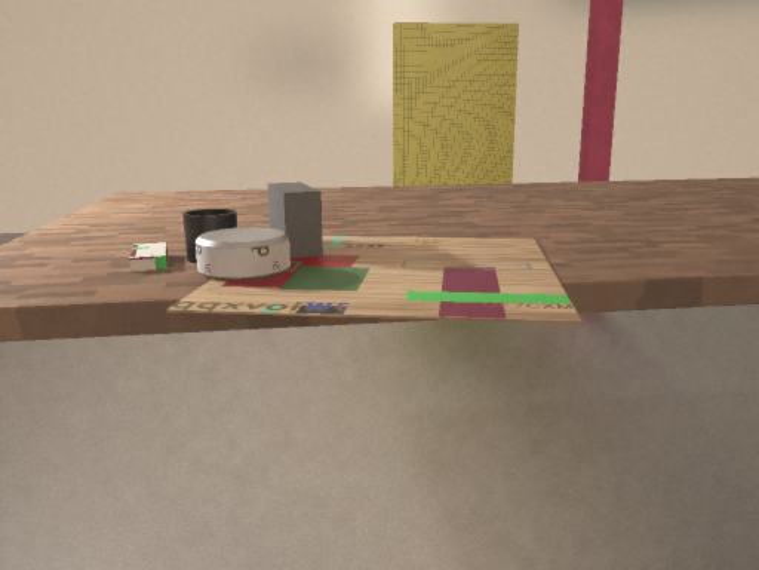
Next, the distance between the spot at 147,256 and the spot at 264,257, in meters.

0.133 metres.

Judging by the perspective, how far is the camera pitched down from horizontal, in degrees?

15°.

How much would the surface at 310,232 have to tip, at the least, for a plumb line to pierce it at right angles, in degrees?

90°.

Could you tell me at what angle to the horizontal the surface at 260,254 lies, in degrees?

89°.

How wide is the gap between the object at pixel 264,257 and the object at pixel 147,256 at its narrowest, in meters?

0.039 metres.

